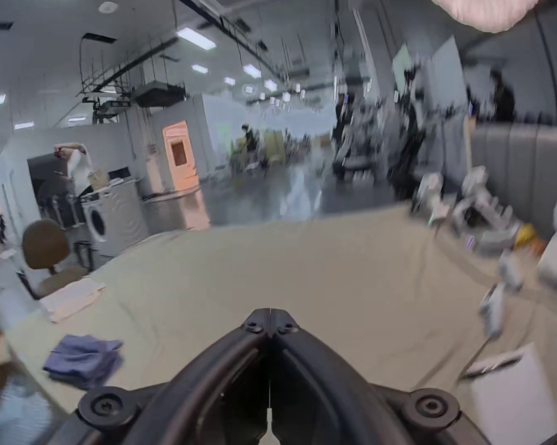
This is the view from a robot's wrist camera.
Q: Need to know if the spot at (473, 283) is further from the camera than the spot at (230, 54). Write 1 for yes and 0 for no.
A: 0
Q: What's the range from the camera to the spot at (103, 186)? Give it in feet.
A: 7.4 feet
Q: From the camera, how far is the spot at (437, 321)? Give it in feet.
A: 1.4 feet
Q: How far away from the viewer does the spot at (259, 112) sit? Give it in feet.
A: 22.5 feet
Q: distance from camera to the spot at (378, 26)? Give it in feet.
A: 13.6 feet
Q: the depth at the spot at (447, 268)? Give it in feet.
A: 1.8 feet
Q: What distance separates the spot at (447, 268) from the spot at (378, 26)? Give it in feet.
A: 21.3 feet
